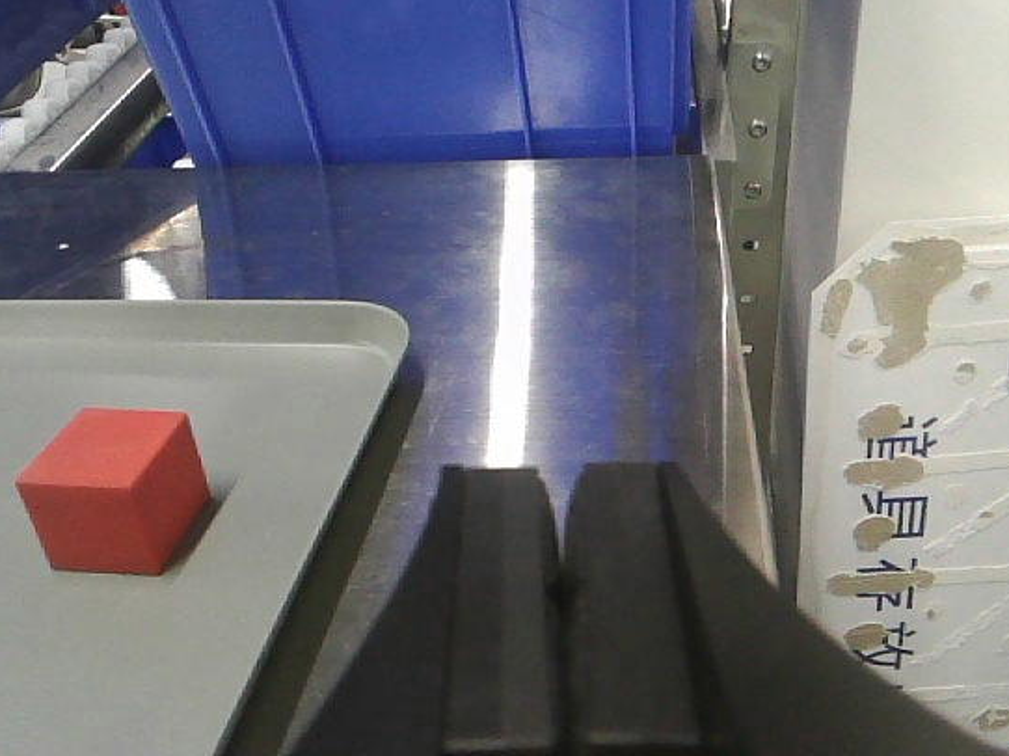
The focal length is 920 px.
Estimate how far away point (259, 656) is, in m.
0.246
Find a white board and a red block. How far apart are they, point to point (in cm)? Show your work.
White board: at (980, 457), depth ≈ 88.2 cm
Red block: at (112, 492), depth ≈ 26.2 cm
Gap in the image plane ≈ 53.3 cm
Depth gap = 88.2 − 26.2 = 62.0 cm
Total distance = √(gap in the image plane² + depth gap²) = √(53.3² + 62.0²) = 81.8 cm
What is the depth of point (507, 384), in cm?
35.6
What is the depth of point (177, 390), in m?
0.369
